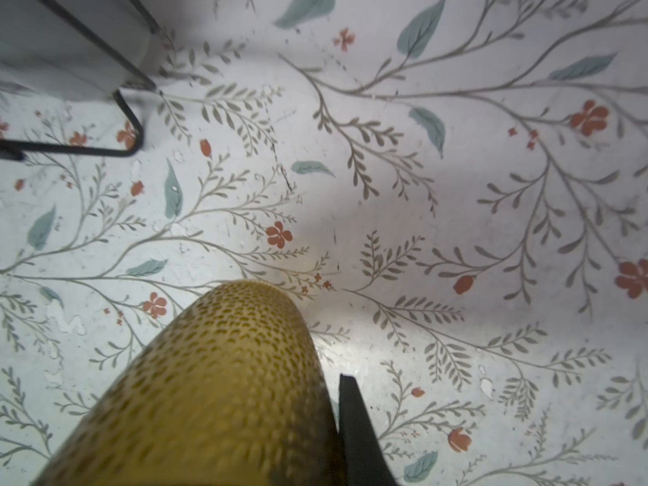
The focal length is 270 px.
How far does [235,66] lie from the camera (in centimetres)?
14.9

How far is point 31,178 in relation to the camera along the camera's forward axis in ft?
0.573

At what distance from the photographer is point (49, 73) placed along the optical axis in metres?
0.113

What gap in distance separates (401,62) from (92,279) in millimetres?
217

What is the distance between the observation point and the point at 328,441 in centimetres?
6.5

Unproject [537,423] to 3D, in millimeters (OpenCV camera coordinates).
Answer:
(111, 88, 141)

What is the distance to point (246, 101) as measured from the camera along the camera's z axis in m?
0.150

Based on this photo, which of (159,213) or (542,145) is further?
(159,213)

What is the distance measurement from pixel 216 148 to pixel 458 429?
0.197 meters

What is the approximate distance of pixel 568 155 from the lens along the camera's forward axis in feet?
0.419

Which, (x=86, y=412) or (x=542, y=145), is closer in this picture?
(x=542, y=145)

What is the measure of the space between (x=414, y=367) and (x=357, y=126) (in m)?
0.125

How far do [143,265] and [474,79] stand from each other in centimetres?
20.7

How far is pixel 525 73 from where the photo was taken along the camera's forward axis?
0.128m

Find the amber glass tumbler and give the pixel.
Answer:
[214, 387]

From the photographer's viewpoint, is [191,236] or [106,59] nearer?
[106,59]

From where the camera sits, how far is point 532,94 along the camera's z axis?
128 mm

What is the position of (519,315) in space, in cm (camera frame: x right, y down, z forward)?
(10.1, 3.5, 13.8)
